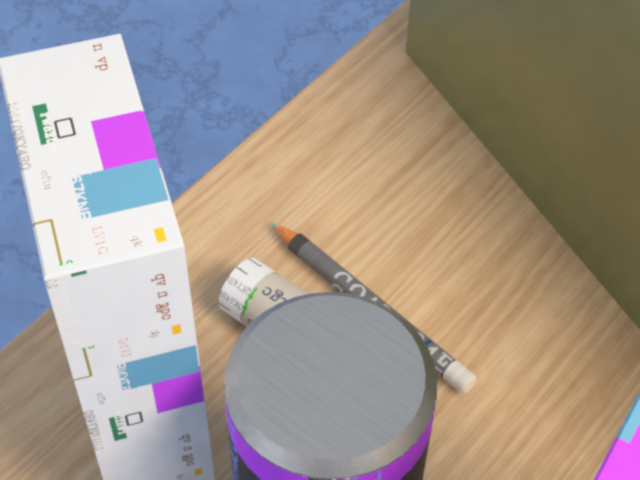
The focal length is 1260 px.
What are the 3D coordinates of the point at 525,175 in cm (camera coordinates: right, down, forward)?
(9.4, -3.0, 57.6)

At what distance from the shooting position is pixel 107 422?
41.0 cm

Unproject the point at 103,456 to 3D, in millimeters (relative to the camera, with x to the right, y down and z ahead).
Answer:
(-74, 74, 427)

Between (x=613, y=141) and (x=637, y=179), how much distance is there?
1.8cm

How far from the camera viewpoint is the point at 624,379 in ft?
1.72

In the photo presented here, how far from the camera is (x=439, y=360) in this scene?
1.705 ft

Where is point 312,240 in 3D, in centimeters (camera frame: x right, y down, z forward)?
(-0.3, 0.0, 56.7)

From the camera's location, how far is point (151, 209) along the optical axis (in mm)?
354

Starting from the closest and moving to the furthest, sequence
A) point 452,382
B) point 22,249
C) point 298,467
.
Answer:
point 298,467 → point 452,382 → point 22,249

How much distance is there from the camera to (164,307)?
0.37 m

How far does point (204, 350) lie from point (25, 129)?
183mm

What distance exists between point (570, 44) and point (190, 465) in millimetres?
221

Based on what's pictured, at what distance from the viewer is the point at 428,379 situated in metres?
0.39

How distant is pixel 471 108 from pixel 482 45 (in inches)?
1.67

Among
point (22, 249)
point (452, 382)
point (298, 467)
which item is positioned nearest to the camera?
point (298, 467)

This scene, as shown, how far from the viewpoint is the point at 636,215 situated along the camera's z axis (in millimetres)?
506

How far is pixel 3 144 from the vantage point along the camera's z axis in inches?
57.81

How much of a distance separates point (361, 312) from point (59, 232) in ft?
0.34

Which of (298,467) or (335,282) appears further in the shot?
(335,282)

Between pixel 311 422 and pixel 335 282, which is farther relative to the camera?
pixel 335 282

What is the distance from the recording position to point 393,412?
0.38m

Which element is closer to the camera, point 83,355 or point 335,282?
point 83,355
